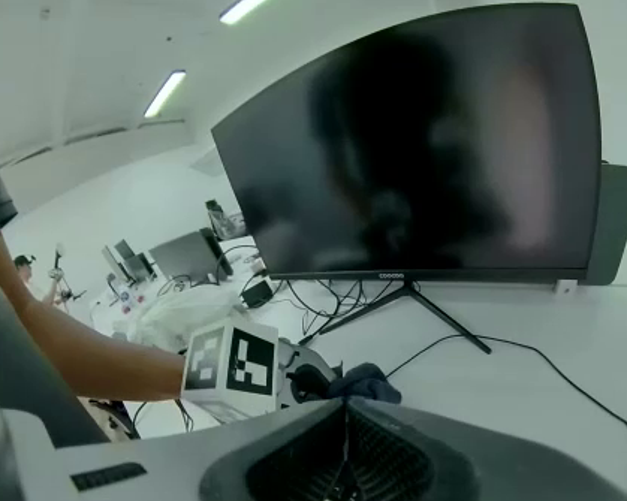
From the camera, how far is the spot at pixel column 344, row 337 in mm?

421 millimeters

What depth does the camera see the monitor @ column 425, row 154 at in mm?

260 millimeters

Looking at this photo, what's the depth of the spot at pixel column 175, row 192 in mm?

3929 millimeters

